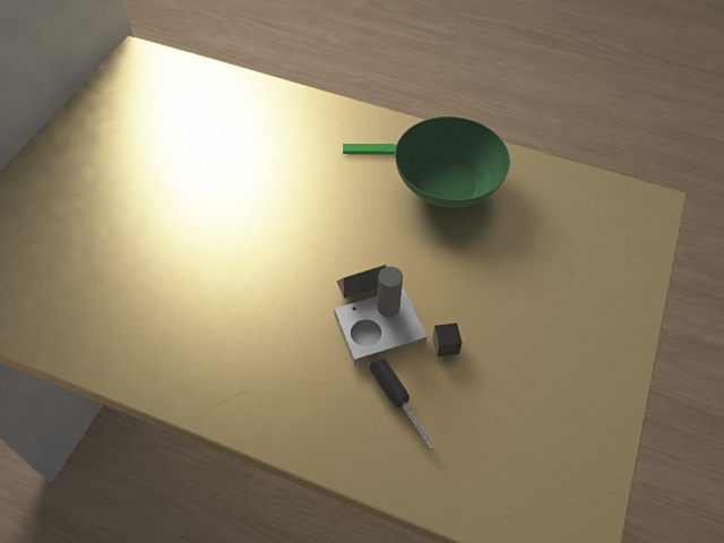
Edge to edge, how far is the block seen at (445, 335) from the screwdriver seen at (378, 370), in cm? 6.1 cm.
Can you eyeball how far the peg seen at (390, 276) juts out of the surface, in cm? 7.0 cm.
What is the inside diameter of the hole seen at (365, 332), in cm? 3.9 cm.
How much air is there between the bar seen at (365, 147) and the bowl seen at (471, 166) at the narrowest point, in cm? 2.9 cm.
